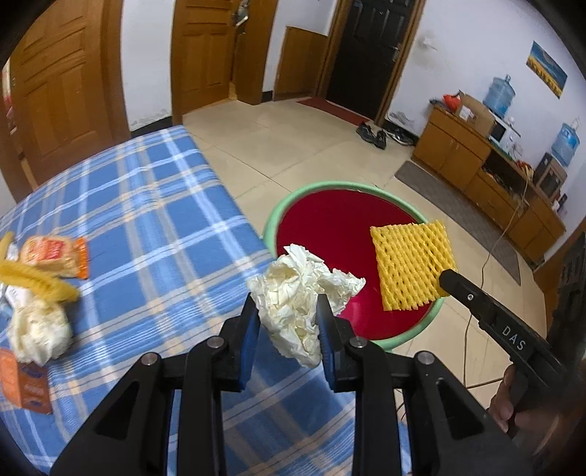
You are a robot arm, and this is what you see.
Query: So how far away from us is the spot at 326,64 in this picture (cm)?
Result: 209 centimetres, roughly.
Query: So how far away from us is the spot at 274,81 in this picture (cm)?
Result: 191 centimetres, roughly.
Query: So how far away from us is the spot at 181,252 in this picture (cm)?
Result: 19 centimetres, roughly.
Query: So how far away from us is the spot at 169,111 in this picture (cm)?
Result: 129 centimetres, roughly.
Query: So how far away from us is the spot at 290,80 in this picture (cm)?
Result: 203 centimetres, roughly.
Query: So how far away from us is the spot at 99,209 in this picture (cm)?
Result: 20 centimetres, roughly.
